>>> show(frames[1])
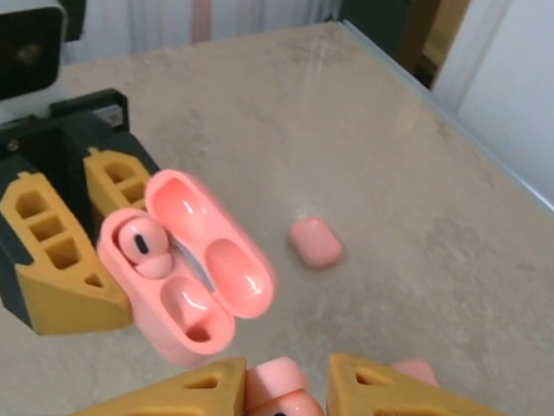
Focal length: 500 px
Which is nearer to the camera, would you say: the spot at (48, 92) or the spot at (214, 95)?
The spot at (48, 92).

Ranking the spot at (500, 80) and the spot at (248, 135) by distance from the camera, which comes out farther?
The spot at (500, 80).

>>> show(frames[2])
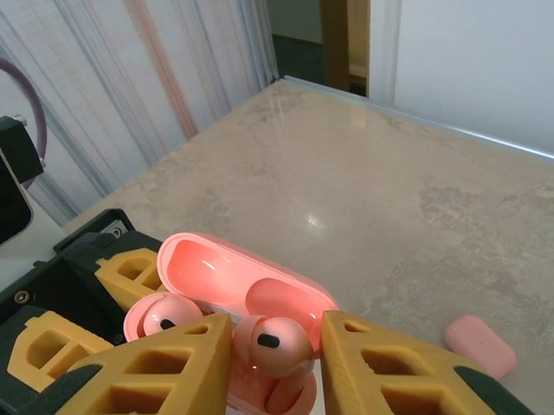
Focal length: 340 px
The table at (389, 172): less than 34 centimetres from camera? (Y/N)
N.

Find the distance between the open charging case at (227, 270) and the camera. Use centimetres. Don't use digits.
Ten centimetres.

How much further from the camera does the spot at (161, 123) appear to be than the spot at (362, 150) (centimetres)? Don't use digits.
Thirteen centimetres.

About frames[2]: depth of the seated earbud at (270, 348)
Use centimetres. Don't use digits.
Nine centimetres.

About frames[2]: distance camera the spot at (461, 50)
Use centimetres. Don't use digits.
Fifty-eight centimetres.

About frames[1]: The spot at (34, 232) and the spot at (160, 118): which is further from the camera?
The spot at (160, 118).

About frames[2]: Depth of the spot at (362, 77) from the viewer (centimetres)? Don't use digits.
Seventy-seven centimetres.

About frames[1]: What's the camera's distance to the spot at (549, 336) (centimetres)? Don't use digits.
Fifty-one centimetres.

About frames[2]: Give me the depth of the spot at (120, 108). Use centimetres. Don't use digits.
Sixty-five centimetres.

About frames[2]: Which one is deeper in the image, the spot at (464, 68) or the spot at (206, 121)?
The spot at (206, 121).

